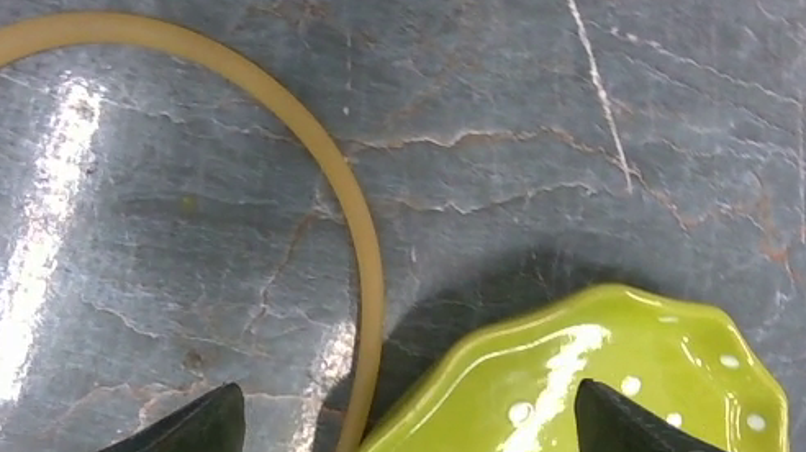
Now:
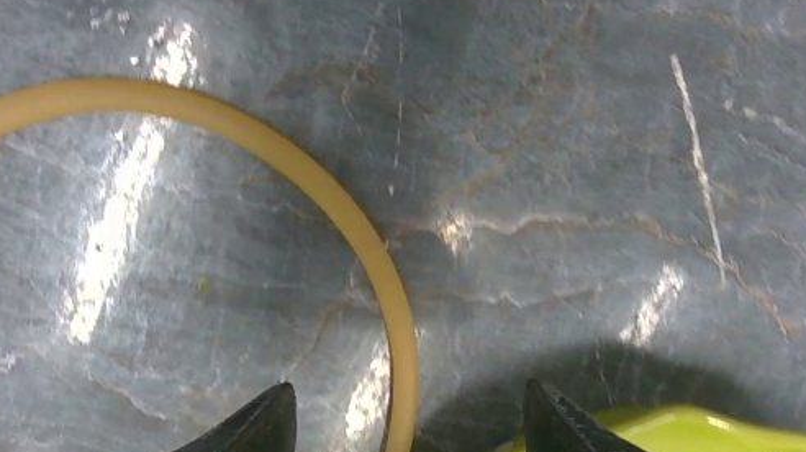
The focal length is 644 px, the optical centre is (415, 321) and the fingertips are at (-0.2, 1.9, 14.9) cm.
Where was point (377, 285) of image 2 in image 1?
[342, 198]
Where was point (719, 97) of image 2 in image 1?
[607, 25]
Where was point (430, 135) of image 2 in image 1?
[374, 61]
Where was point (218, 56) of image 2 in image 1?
out of view
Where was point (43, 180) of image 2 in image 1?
[36, 110]
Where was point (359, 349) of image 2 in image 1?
[328, 259]
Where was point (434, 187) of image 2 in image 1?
[382, 107]
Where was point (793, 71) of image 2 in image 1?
[662, 2]
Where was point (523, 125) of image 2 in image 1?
[451, 51]
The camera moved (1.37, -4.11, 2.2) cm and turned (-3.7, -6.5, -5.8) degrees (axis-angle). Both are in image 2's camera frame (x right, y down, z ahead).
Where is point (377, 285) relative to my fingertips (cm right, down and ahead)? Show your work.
Same point in image 1: (342, 198)
Lens distortion: small
With the camera's turn undone = (342, 198) rotated by (3.7, 6.5, 5.8) degrees = (430, 152)
Parallax in y = 152 - 285 = -133 px
Pixels from centre = 152 - 321 = -169 px
Depth = (focal length × move down - pixels from centre × move ahead) / parallax = (644 × (-4.11) - (-169) × 2.2) / (-133) = (-2646.84 - (-371.8)) / (-133) = -2275.04 / (-133) = 17.1 cm
Right of the camera = (x - centre x) × depth / focal length = (377 - 415) × 17.1 / 644 = -1.0 cm
Down from the camera = (y - centre y) × depth / focal length = (285 - 321) × 17.1 / 644 = -1.0 cm
Offset = (right, down, depth) - fingertips = (-1.0, -1.0, 17.1) - (-0.2, 1.9, 14.9) = (-0.8, -2.9, 2.2) cm
Would closing now pinch that exact spot? no
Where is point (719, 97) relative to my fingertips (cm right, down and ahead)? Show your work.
Same point in image 1: (607, 25)
Lens distortion: small
With the camera's turn undone = (607, 25) rotated by (3.7, 6.5, 5.8) degrees = (732, -15)
Parallax in y = -15 - 97 = -112 px
Pixels from centre = -15 - 321 = -336 px
Depth = (focal length × move down - pixels from centre × move ahead) / parallax = (644 × (-4.11) - (-336) × 2.2) / (-112) = (-2646.84 - (-739.2)) / (-112) = -1907.64 / (-112) = 17.0 cm
Right of the camera = (x - centre x) × depth / focal length = (719 - 415) × 17.0 / 644 = 8.0 cm
Down from the camera = (y - centre y) × depth / focal length = (97 - 321) × 17.0 / 644 = -5.9 cm
Offset = (right, down, depth) - fingertips = (8.0, -5.9, 17.0) - (-0.2, 1.9, 14.9) = (8.2, -7.8, 2.1) cm
Would closing now pinch that exact spot? no
